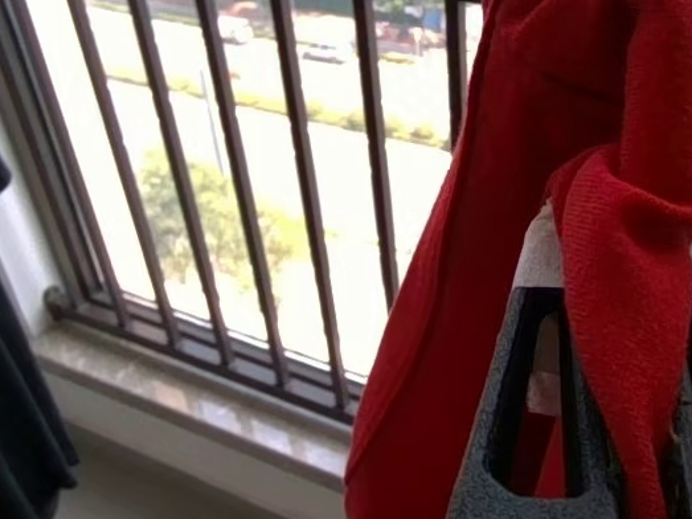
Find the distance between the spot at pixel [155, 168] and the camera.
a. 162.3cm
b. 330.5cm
a. 162.3cm
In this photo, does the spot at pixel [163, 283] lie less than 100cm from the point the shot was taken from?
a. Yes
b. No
b. No
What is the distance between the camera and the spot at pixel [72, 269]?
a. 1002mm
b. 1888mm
b. 1888mm
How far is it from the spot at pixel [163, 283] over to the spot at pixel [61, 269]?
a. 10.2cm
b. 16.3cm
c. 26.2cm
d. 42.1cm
c. 26.2cm
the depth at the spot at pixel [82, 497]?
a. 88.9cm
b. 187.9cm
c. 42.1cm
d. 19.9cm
b. 187.9cm
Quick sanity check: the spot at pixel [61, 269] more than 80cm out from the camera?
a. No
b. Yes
b. Yes
